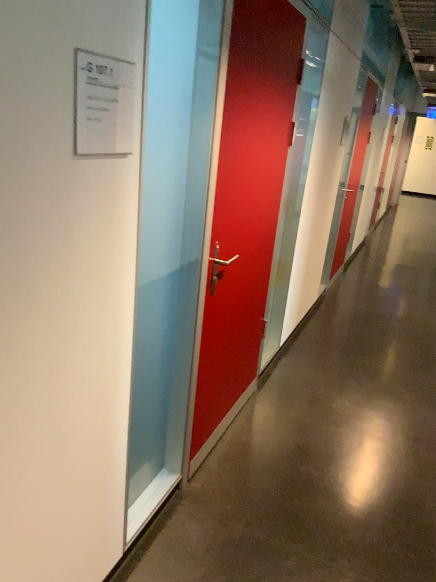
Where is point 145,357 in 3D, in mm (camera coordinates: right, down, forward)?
(-275, 277, 1845)

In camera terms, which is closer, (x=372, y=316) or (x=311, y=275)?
(x=311, y=275)

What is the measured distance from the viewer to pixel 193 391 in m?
2.06

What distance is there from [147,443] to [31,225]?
1.25 metres

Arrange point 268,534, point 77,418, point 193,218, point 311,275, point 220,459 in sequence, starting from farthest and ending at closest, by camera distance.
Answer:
point 311,275, point 220,459, point 268,534, point 193,218, point 77,418

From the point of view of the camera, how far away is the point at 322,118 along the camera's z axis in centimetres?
327

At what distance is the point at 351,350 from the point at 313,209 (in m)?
1.15

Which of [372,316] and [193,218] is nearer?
[193,218]

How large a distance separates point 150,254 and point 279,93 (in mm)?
1133

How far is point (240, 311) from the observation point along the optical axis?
99.4 inches

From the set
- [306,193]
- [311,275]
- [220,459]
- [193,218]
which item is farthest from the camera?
[311,275]

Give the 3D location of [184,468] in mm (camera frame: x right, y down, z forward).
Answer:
(-152, 842, 2209)

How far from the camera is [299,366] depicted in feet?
11.3

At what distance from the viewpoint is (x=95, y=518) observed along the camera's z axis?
59.5 inches

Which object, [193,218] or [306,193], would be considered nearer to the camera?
[193,218]

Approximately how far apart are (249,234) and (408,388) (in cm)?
176

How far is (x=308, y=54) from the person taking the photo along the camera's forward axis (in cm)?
258

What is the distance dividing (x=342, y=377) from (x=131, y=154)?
2580 mm

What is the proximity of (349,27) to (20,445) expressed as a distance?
3.22m

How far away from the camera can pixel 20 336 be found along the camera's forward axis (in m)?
1.02

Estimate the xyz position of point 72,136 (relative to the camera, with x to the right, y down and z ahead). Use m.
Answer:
(-0.31, -0.32, 1.04)

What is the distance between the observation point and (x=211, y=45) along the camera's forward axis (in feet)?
5.29

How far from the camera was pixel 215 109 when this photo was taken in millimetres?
1685
